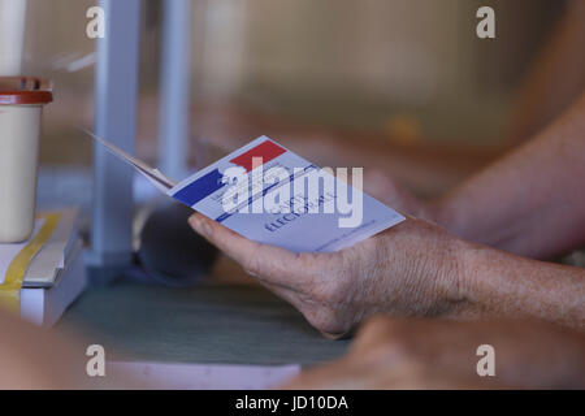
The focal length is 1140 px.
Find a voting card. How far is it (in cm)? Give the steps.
Location: (277, 199)
Endpoints: (87, 131), (402, 220)
Size in pixels = √((402 - 87)² + (220 - 131)²) = 327 px
Real size ≈ 19.5 cm
Depth = focal length × real size / size in pixels = 1140 × 19.5 / 327 = 68.0 cm
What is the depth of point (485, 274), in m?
0.729
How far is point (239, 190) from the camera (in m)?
0.674
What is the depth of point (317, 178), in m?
0.673
